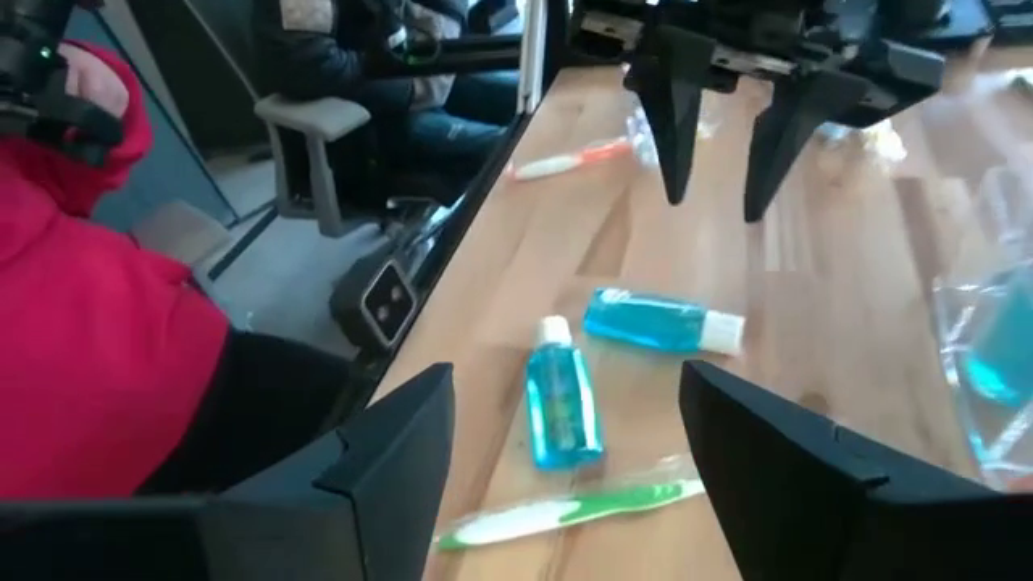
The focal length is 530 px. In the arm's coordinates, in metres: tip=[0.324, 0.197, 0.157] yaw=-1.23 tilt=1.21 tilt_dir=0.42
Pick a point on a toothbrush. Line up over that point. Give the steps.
Toothbrush: pixel (522, 522)
Going straight down, the gripper lands: below the image
Error right in the image ≈ -0.046 m
Error up in the image ≈ 0.043 m
Image right, in the arm's axes = (cos(yaw), sin(yaw)) = (cos(-1.23), sin(-1.23)) = (0.334, -0.942)
Image up, in the arm's axes = (-sin(yaw), cos(yaw)) = (0.942, 0.334)
Move = error right × image right + error up × image up = -0.046 × (0.334, -0.942) + 0.043 × (0.942, 0.334) = (0.025, 0.058) m
Target = tip + move = (0.324, 0.197) + (0.025, 0.058) = (0.349, 0.255) m
Length of the move = √(0.025² + 0.058²) = 0.063 m
Lined up already (within 0.02 m)? 0.063 ≥ 0.02, so no
